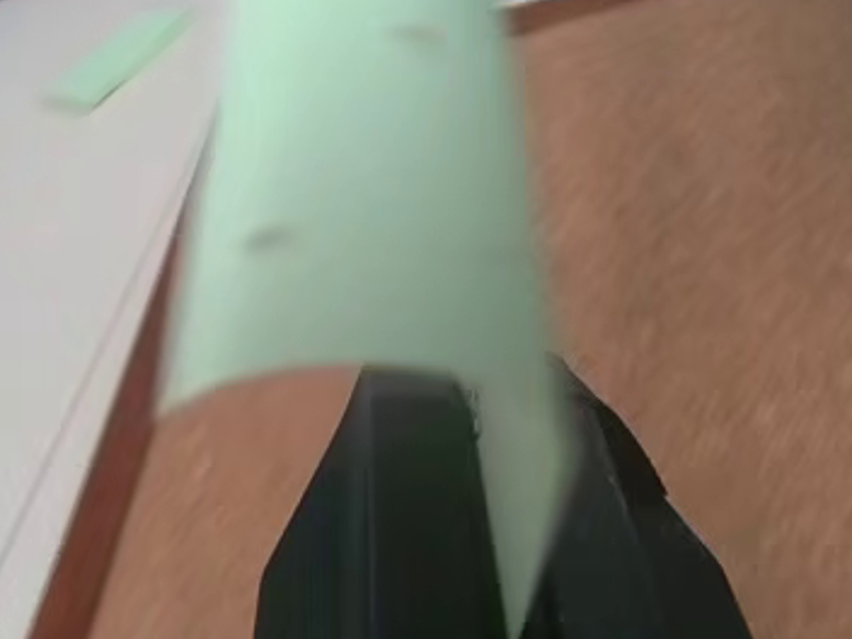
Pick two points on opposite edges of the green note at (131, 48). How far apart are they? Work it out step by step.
True span ≈ 8.5 cm
Opposite edges: (62, 105), (179, 10)
Span in the image = sqrt((179 - 62)^2 + (105 - 10)^2) = 151 px
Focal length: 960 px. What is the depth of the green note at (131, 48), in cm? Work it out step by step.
Distance = focal length * true span / span in the image = 960 * 8.5 / 151 = 54.0 cm
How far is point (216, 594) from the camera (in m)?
0.221
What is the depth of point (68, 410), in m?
0.311
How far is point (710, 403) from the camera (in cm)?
20.4
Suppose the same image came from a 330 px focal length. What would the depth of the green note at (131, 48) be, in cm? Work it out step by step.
Distance = focal length * true span / span in the image = 330 * 8.5 / 151 = 18.6 cm
